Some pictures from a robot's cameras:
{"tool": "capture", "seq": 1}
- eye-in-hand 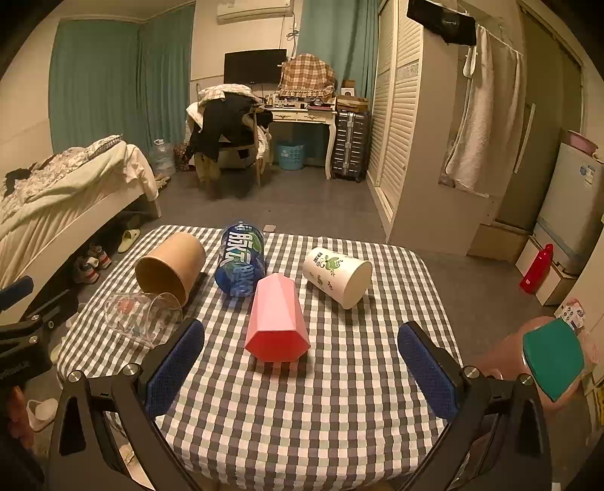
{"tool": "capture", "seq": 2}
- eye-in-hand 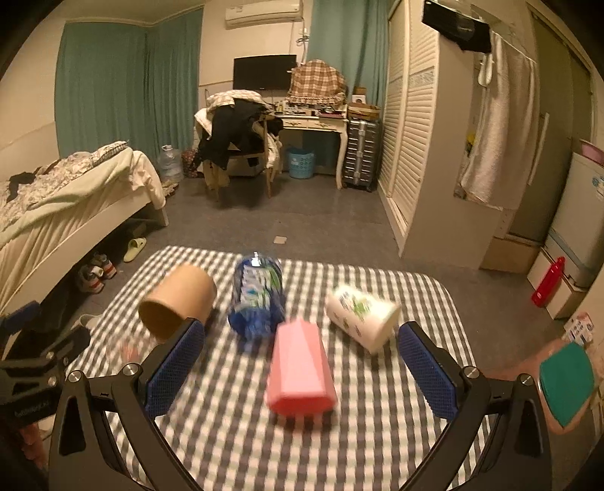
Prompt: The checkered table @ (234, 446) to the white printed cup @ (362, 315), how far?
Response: 0.204 metres

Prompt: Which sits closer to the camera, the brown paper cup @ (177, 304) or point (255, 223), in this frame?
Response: the brown paper cup @ (177, 304)

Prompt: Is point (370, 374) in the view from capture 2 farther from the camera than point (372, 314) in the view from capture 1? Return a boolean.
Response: false

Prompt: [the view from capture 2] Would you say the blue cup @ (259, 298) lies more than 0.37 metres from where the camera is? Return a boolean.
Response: false

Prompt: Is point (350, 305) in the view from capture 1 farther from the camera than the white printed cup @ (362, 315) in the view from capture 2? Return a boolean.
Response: true

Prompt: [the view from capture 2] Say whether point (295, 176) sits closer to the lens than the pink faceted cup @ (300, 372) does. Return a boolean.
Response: false

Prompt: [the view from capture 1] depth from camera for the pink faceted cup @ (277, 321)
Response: 0.222 metres

